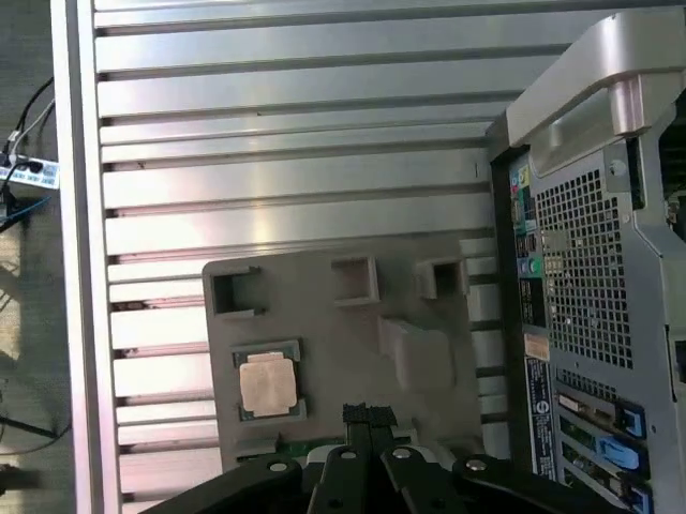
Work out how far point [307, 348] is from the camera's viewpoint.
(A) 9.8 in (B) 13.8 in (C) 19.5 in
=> (B)
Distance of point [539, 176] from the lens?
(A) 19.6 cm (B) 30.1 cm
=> (B)
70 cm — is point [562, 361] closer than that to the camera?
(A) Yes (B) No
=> (A)
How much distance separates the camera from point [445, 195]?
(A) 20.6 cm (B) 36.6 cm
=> (B)
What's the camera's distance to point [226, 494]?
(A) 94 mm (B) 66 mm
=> (A)
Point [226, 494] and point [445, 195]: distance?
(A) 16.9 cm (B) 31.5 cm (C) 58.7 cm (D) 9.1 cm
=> (B)
